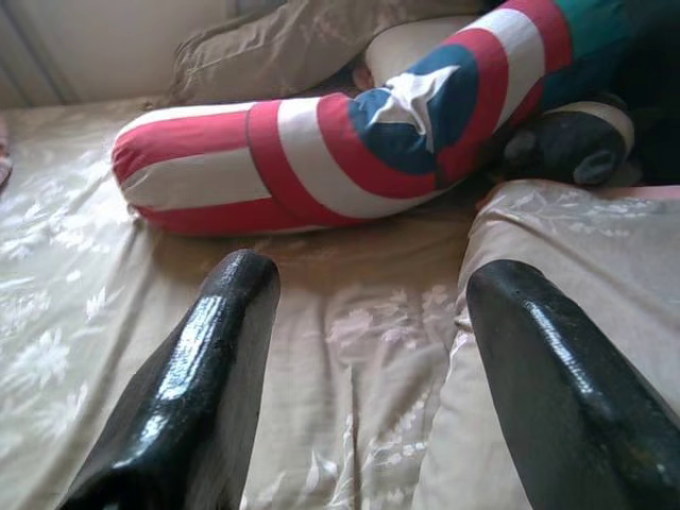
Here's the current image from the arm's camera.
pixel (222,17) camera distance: 1.137 meters.
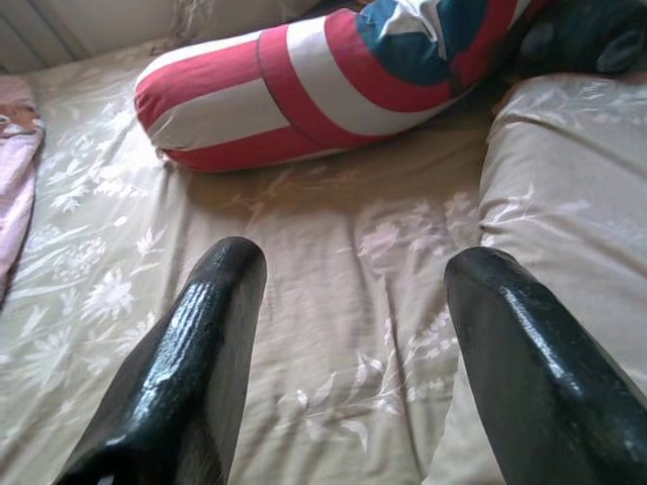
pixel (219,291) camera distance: 0.072 meters.
